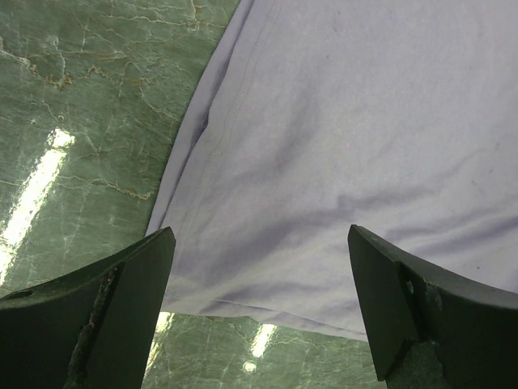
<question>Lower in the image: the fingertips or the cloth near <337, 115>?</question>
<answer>the fingertips</answer>
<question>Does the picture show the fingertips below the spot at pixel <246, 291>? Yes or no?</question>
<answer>no</answer>
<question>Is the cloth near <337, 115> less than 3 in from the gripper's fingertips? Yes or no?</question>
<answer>no</answer>
